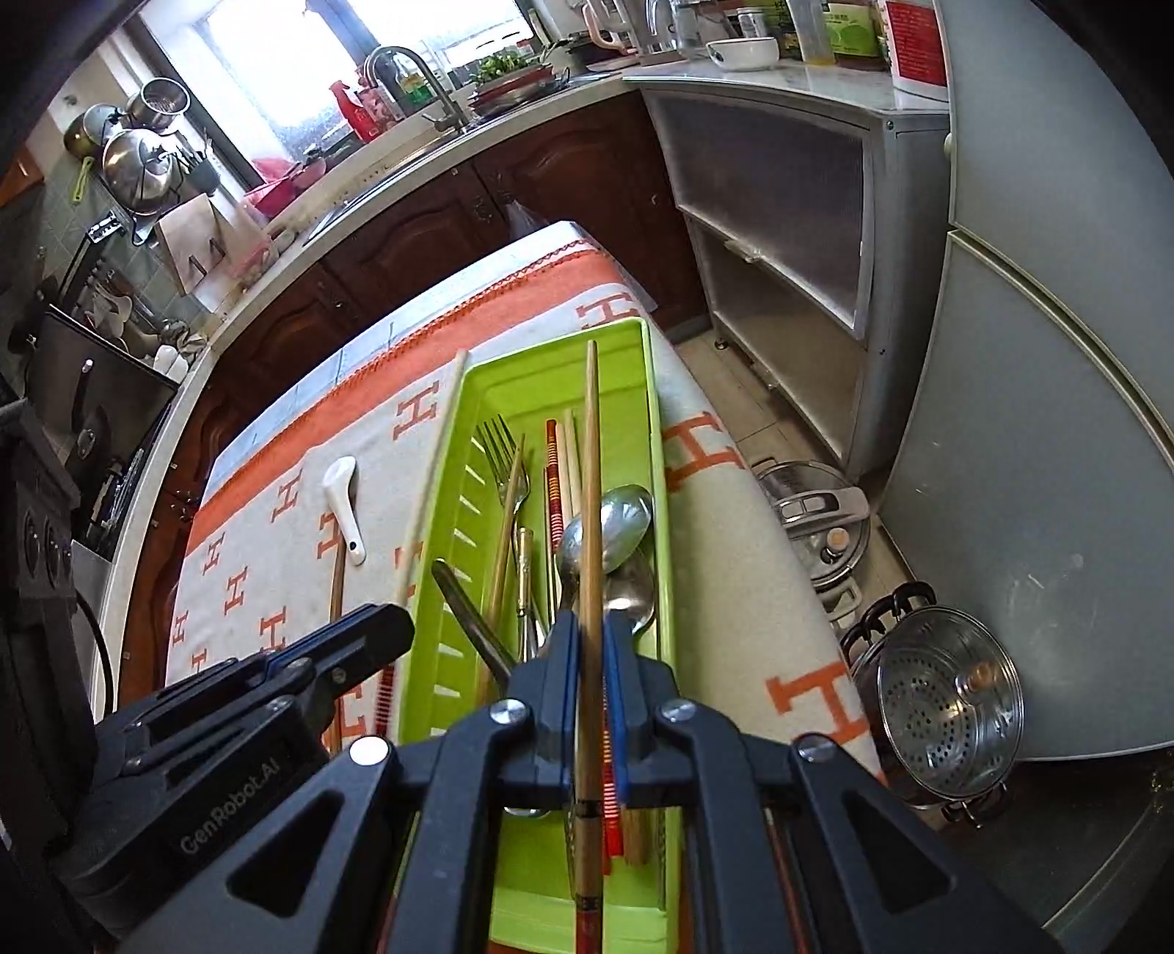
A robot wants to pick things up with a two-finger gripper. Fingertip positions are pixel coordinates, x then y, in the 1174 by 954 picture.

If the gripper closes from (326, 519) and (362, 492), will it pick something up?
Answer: Yes

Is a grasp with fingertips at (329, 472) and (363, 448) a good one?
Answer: No

